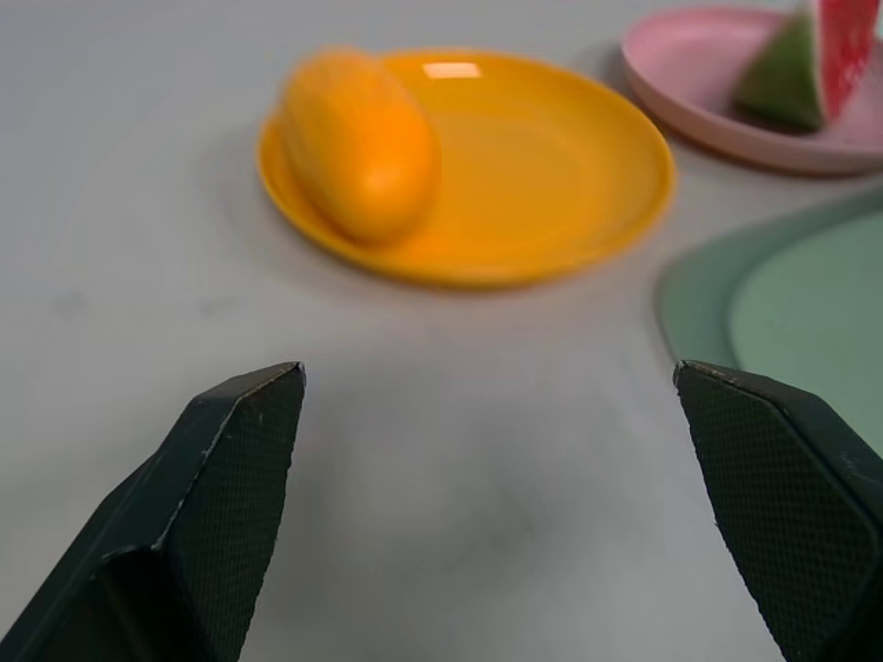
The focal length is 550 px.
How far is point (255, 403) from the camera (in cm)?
8.0
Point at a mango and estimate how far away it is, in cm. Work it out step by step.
Location: (360, 145)
Edge pixels: (298, 180), (422, 109)
Apparent span = √((422 − 298)² + (180 − 109)²) = 143 px
True span ≈ 5.7 cm
Depth = focal length × true span ÷ apparent span = 550 × 5.7 ÷ 143 = 21.9 cm
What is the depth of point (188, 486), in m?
0.06
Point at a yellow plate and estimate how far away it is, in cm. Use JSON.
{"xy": [559, 171], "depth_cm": 27.9}
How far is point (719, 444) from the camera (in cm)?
8.8
